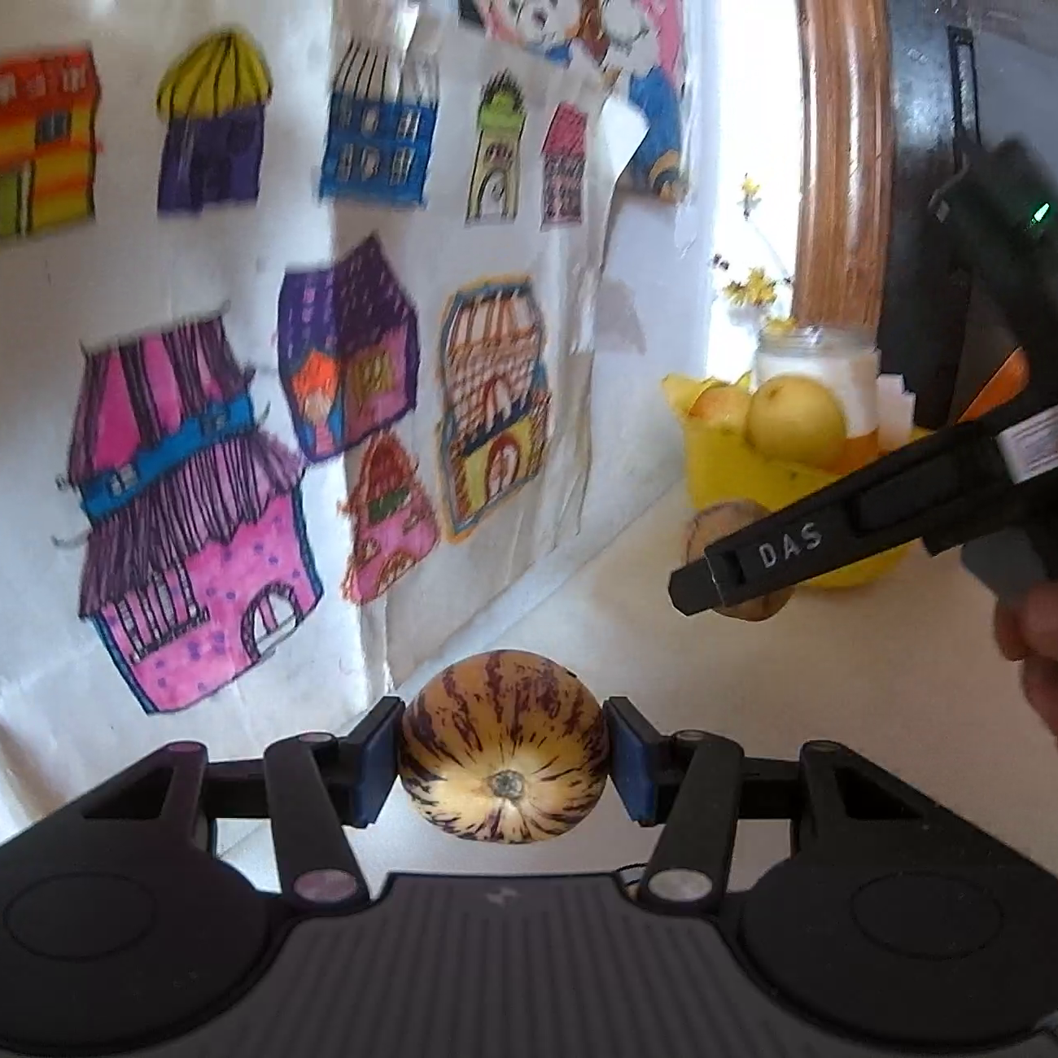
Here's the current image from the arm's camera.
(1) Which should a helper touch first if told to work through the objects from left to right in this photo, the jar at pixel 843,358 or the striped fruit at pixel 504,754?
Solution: The striped fruit.
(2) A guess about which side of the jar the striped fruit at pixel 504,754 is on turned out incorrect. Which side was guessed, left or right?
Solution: Right.
